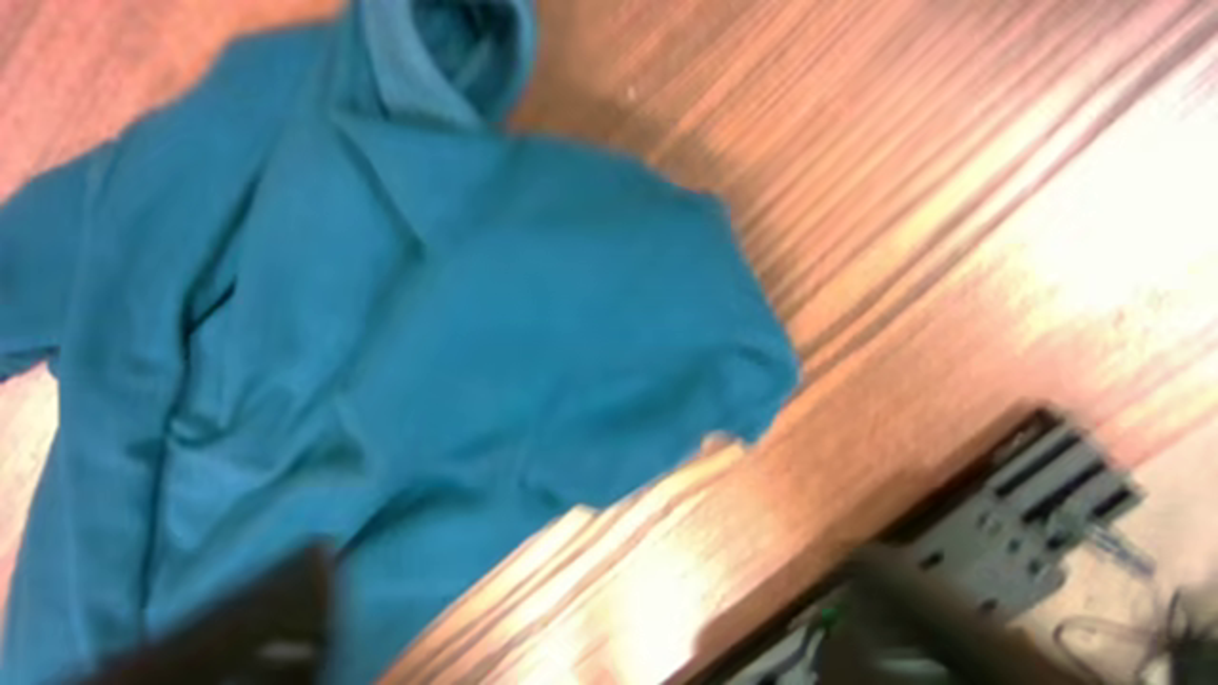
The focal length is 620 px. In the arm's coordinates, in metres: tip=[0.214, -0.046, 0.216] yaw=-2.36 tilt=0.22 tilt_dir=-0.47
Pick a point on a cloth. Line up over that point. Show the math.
Cloth: at (394, 322)
Going straight down, the gripper lands at: (635, 318)
Gap right in the picture ≈ -0.122 m
Gap up in the picture ≈ -0.005 m
Picture right, in the arm's axes = (cos(yaw), sin(yaw)) = (cos(-2.36), sin(-2.36)) = (-0.710, -0.704)
Picture up, in the arm's axes = (-sin(yaw), cos(yaw)) = (0.704, -0.710)
Move = gap right · picture right + gap up · picture up = -0.122 · (-0.710, -0.704) + (-0.005) · (0.704, -0.710) = (0.083, 0.089) m
New position = tip + move = (0.214, -0.046) + (0.083, 0.089) = (0.297, 0.043) m
Length of the move = √(0.083² + 0.089²) = 0.122 m
Already lined up (within 0.02 m)? 0.122 ≥ 0.02, so no
